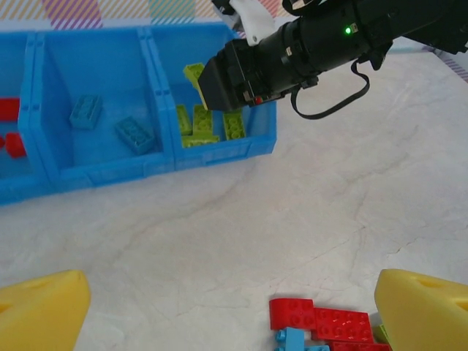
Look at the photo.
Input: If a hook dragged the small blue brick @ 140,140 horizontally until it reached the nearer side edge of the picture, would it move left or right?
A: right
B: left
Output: B: left
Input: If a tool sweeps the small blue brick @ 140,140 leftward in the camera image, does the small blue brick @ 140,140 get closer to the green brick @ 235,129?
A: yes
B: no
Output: B: no
